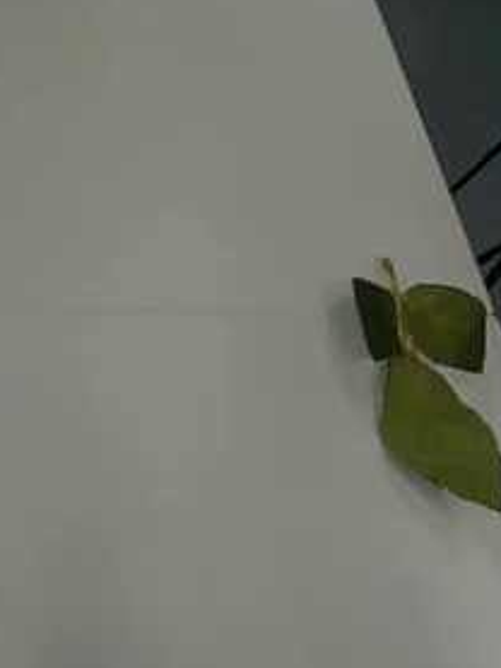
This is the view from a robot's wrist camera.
What is the depth value of the point at <126, 319> in centimetres?

It's roughly 35.4 centimeters from the lens.

Say the depth of the point at <454, 534>. Use centimetres.

Somewhere near 37.3 centimeters.

Camera-to-point at <422, 90> range in centimetres?

I'd estimate 180.0 centimeters.

Guess how far the leaf sprig at <432, 370> is from the lens. Use centimetres.

That's 40.6 centimeters.

